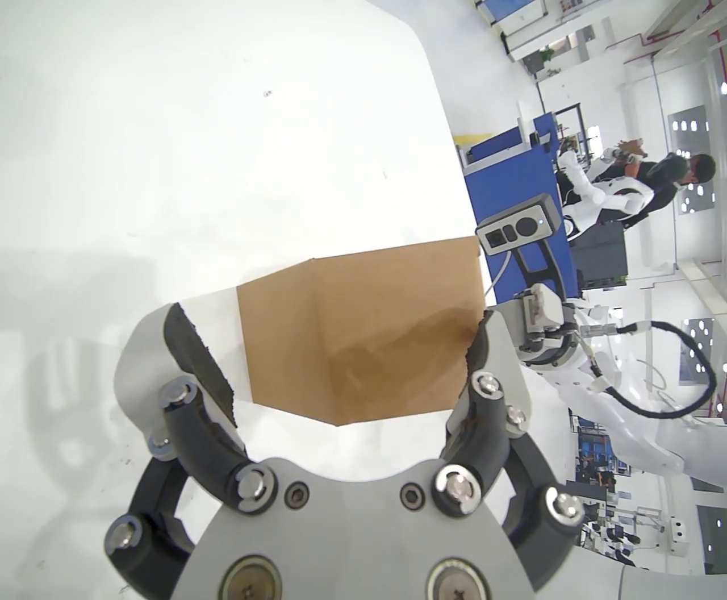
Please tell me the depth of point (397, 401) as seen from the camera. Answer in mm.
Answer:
approximately 122mm
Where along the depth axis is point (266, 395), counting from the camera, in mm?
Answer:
approximately 163mm
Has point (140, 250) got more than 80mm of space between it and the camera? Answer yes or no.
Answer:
yes
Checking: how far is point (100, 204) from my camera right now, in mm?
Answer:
approximately 130mm
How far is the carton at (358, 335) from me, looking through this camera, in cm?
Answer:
approximately 11.5cm
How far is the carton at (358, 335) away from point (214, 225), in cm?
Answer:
approximately 12.7cm
